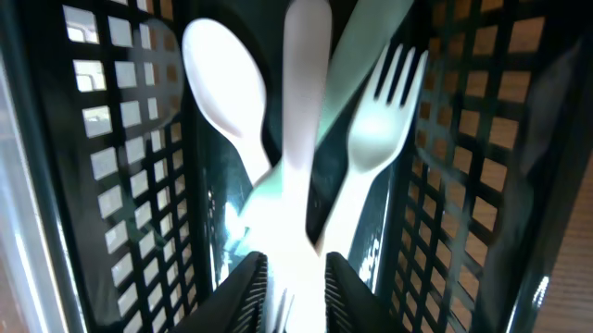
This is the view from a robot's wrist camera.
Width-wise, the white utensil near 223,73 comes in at 32 mm.
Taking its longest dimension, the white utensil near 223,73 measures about 73 mm.
